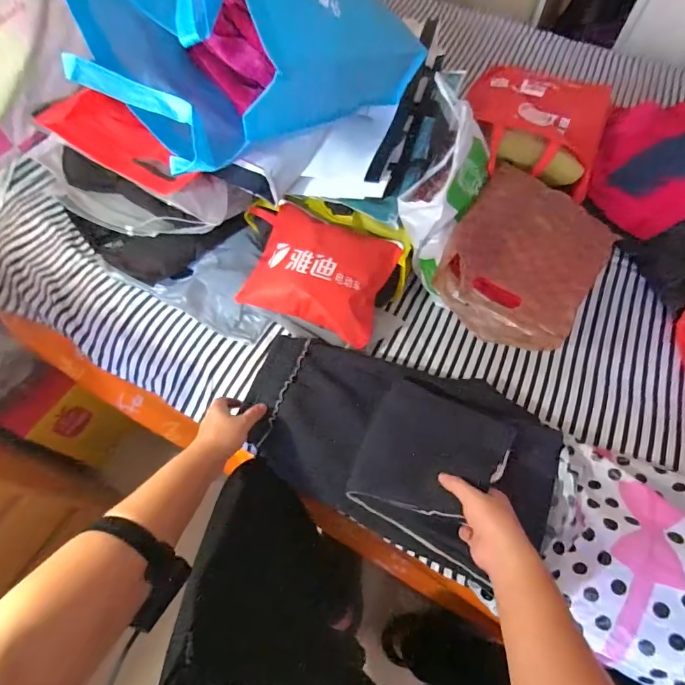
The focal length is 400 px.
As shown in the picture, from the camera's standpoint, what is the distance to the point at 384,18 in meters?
0.522

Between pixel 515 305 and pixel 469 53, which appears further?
pixel 469 53

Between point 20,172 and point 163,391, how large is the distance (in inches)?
23.44

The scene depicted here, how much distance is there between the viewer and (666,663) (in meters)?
0.450

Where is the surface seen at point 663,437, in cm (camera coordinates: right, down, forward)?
(52.1, 15.4, 64.0)

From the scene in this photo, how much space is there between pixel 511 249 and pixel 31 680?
28.61 inches

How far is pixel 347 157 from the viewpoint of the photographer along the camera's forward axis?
63.4 centimetres

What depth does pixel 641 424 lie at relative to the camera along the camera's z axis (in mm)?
651

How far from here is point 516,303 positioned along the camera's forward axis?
637 mm

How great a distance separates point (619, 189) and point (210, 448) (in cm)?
95.9

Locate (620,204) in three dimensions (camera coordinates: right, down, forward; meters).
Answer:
(0.599, -0.297, 0.853)

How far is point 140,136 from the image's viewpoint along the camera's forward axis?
1.952 ft

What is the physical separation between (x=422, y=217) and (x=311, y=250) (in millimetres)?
184

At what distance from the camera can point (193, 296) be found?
0.681m

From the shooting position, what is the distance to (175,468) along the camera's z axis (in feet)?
1.490

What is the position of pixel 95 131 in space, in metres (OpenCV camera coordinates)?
(-0.350, -0.300, 0.570)

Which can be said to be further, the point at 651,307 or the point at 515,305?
the point at 651,307

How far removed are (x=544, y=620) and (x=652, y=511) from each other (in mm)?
271

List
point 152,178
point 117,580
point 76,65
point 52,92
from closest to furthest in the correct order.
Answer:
point 117,580 → point 76,65 → point 152,178 → point 52,92

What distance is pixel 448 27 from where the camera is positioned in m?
1.300

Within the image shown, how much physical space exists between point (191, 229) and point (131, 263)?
0.424ft

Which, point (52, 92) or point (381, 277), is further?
point (52, 92)

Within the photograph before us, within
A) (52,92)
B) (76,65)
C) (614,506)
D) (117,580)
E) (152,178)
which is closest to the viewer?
(117,580)
